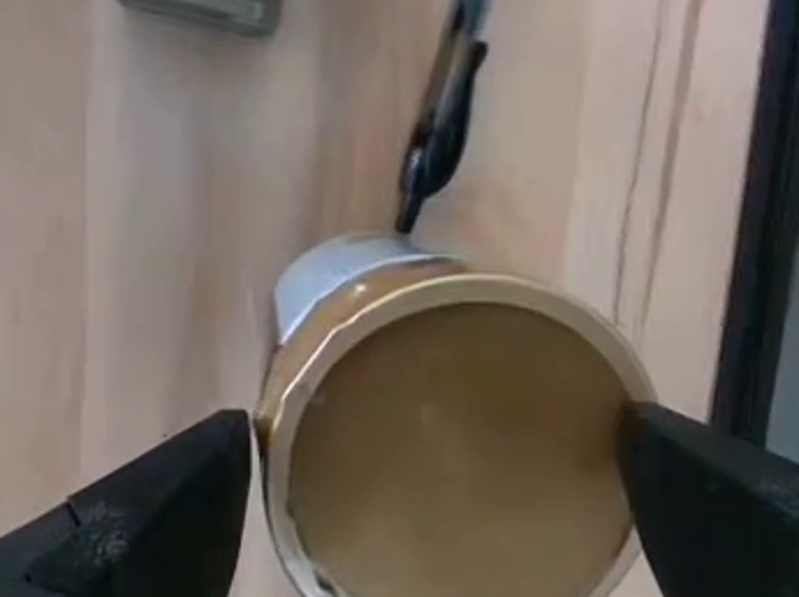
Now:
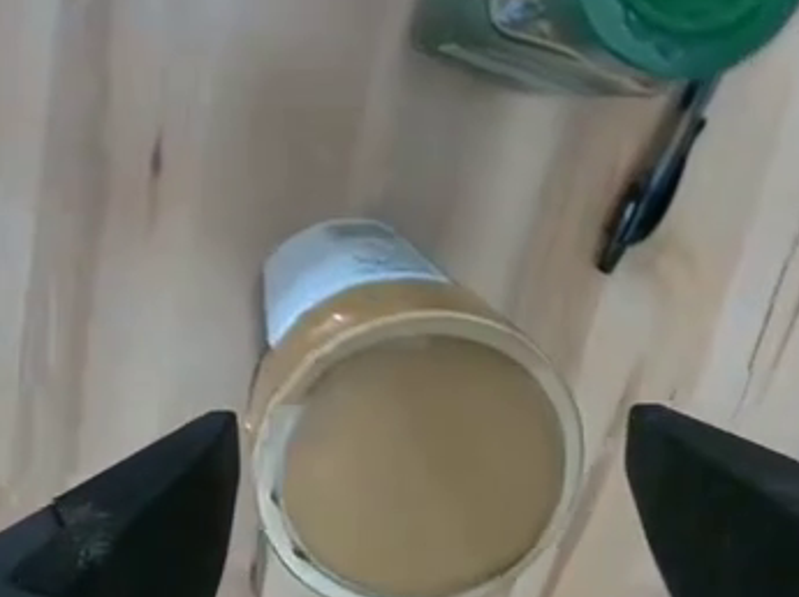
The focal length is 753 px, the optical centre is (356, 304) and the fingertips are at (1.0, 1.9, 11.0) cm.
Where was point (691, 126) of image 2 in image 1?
[468, 51]
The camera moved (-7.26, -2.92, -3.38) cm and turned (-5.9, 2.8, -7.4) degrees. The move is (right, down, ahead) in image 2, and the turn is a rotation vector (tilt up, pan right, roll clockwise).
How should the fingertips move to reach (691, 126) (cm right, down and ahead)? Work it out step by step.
Same point in image 1: (468, 51)
Lens distortion: small
With the camera's turn undone = (468, 51) rotated by (5.9, -2.8, 7.4) degrees = (472, -21)
Parallax in x = 472 − 691 = -219 px
Pixels from centre = 472 − 356 = 116 px
Depth = (focal length × move right − pixels from centre × move ahead) ÷ parallax = (753 × (-7.26) − 116 × (-3.38)) ÷ (-219) = (-5466.78 − (-392.08)) ÷ (-219) = -5074.7 ÷ (-219) = 23.2 cm
Right of the camera = (x − centre x) × depth ÷ focal length = (691 − 356) × 23.2 ÷ 753 = 10.3 cm
Down from the camera = (y − centre y) × depth ÷ focal length = (126 − 304) × 23.2 ÷ 753 = -5.5 cm
From the fingertips = (right, down, depth) − fingertips = (10.3, -5.5, 23.2) − (1.0, 1.9, 11.0) = (9.3, -7.4, 12.2) cm
Would the fingertips close on that exact spot? no
